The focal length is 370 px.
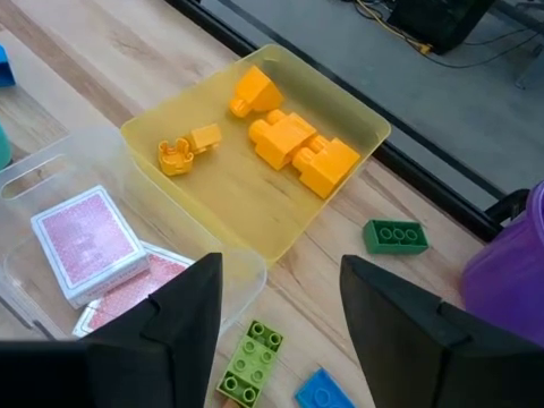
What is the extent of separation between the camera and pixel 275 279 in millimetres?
362

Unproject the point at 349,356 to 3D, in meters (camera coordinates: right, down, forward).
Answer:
(0.071, 0.140, 0.342)

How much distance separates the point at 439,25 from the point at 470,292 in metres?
2.63

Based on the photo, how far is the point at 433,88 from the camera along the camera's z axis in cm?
235.5

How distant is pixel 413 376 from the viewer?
70 mm

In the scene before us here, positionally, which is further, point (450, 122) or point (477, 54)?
point (477, 54)

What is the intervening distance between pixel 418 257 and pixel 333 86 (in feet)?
0.73

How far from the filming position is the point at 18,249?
303 millimetres

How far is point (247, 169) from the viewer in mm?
429

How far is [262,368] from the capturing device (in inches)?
11.57

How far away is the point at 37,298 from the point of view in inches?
11.31

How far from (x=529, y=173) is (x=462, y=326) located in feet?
8.25

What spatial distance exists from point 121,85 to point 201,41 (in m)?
0.15

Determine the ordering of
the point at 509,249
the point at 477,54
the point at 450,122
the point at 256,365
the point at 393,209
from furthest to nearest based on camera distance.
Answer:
the point at 477,54, the point at 450,122, the point at 393,209, the point at 509,249, the point at 256,365

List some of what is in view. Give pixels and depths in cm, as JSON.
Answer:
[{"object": "light green brick", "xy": [251, 363], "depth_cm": 29.4}]

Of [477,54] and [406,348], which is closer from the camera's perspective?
[406,348]

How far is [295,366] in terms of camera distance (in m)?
0.32

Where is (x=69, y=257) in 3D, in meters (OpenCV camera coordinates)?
(-0.160, 0.043, 0.280)
